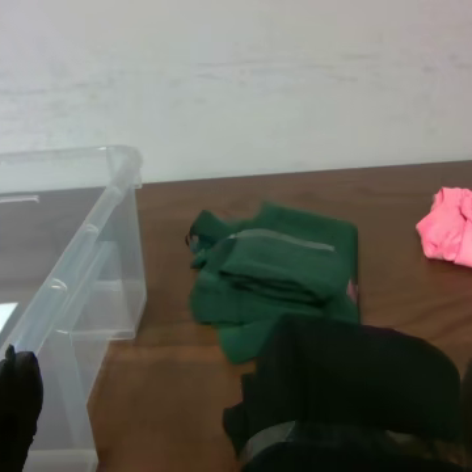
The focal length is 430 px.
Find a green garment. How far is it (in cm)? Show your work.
Pixel: (274, 261)
Endpoints: (194, 284), (354, 280)
Span in the image = √((354 - 194)² + (284 - 280)²) = 160 px
Physical span ≈ 12.8 cm
Depth = focal length · physical span / span in the image = 430 · 12.8 / 160 = 34.4 cm
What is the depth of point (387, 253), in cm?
42.9
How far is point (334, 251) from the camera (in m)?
0.372
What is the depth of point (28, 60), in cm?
51.6
